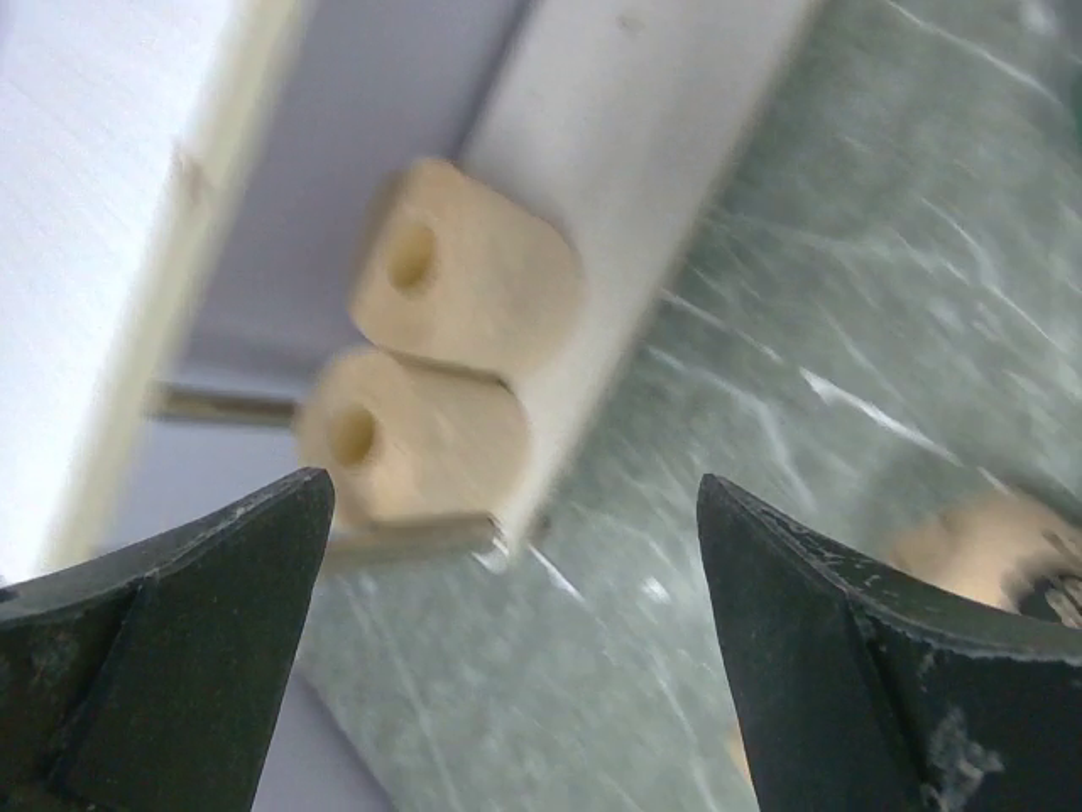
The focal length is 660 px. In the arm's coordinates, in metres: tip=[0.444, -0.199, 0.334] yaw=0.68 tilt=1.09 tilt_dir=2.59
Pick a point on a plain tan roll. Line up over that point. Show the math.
Plain tan roll: pixel (470, 283)
Spot straight below the gripper: (830, 490)
Gap right in the picture ≈ -0.149 m
Gap up in the picture ≈ 0.114 m
Picture right, in the arm's axes = (cos(yaw), sin(yaw)) = (cos(0.68), sin(0.68)) = (0.778, 0.629)
Picture up, in the arm's axes = (-sin(yaw), cos(yaw)) = (-0.629, 0.778)
Move = gap right × picture right + gap up × picture up = -0.149 × (0.778, 0.629) + 0.114 × (-0.629, 0.778) = (-0.188, -0.005) m
Goal = tip + move = (0.444, -0.199) + (-0.188, -0.005) = (0.256, -0.204) m
Length of the move = √((-0.188)² + (-0.005)²) = 0.188 m
Lined up before moving (within 0.02 m)? 0.188 ≥ 0.02, so no
